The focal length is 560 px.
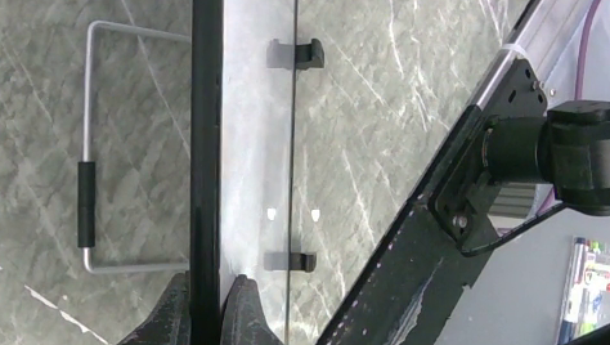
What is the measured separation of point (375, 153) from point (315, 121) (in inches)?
2.77

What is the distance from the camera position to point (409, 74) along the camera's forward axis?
512mm

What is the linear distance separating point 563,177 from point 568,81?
0.764 feet

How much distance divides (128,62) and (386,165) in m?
0.243

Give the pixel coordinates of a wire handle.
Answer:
(86, 202)

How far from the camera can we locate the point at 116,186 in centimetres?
34.3

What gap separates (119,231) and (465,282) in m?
0.361

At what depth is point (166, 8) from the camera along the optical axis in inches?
14.34

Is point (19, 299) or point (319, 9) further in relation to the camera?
point (319, 9)

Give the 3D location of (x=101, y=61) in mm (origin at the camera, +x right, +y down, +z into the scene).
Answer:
(-126, -68, 336)

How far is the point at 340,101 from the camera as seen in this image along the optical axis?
1.514ft

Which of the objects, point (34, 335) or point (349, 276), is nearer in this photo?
point (34, 335)

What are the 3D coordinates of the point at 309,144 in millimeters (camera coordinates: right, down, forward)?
(2, -21, 442)

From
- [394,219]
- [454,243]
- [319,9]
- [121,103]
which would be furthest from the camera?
[454,243]

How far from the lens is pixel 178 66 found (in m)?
0.370

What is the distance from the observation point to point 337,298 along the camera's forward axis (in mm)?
465

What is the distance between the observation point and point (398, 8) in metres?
0.500

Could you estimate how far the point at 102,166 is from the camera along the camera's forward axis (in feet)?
1.107
